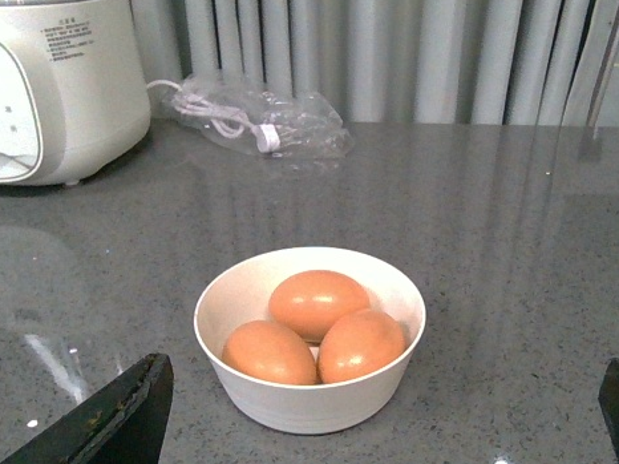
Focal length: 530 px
In the wrist camera's image, what's the vertical gap between the bowl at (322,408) and the gripper's pointing direction? No need to be exact.
down 11 cm

how far do I still have to push forward to be even with the topmost egg
No need to be exact.
17 cm

Let me know the depth of the bowl. No need to be exact.
24 cm

